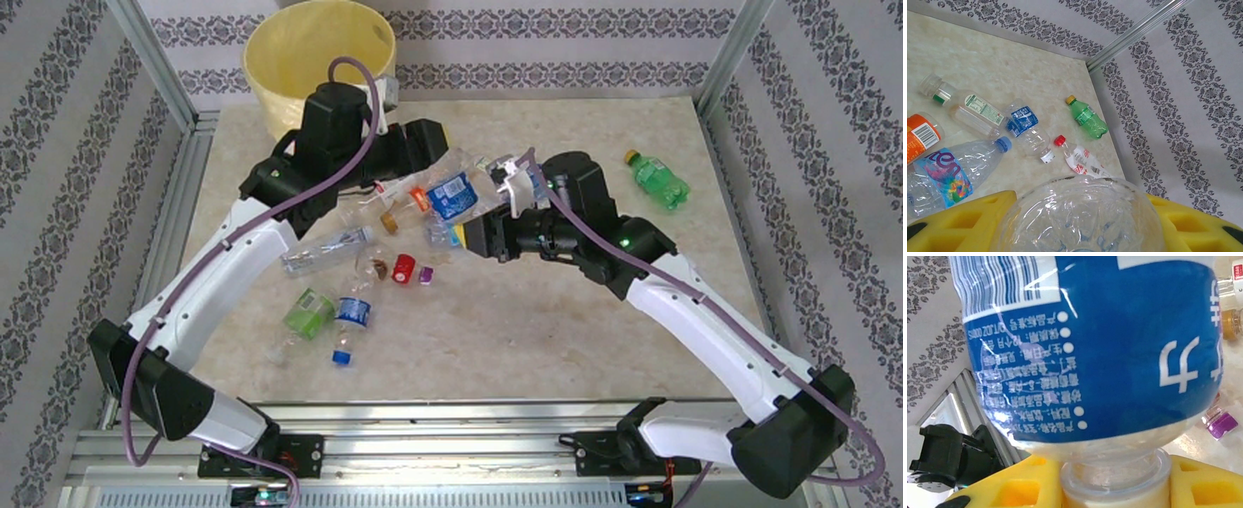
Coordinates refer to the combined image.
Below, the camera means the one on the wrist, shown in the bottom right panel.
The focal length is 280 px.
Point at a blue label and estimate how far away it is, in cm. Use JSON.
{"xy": [1096, 309], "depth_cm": 5.1}
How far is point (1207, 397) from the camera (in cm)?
6.3
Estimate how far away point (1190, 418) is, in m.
0.062
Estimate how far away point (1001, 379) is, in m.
0.057
